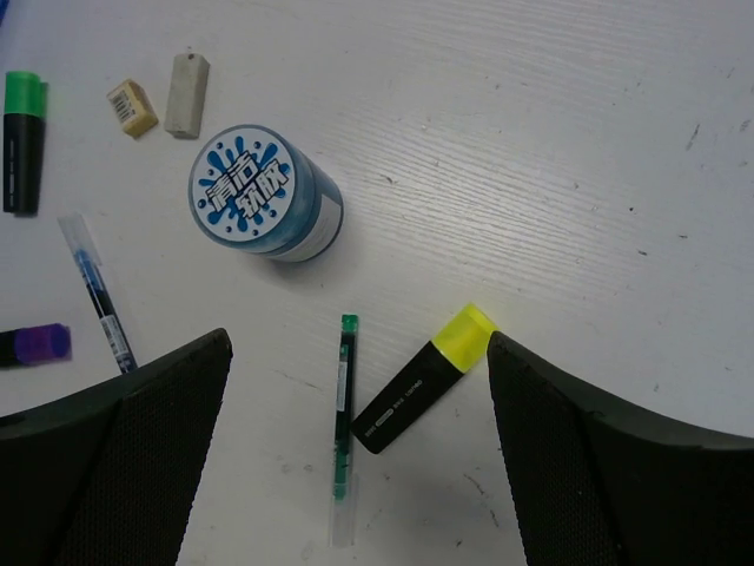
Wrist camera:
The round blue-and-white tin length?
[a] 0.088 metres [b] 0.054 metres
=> [a] 0.088 metres
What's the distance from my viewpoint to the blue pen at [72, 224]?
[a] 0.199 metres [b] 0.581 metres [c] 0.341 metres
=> [c] 0.341 metres
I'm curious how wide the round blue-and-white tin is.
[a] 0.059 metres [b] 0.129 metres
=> [a] 0.059 metres
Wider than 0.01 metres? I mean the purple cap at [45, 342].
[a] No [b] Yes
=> [b] Yes
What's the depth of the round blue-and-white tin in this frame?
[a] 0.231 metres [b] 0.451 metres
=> [a] 0.231 metres
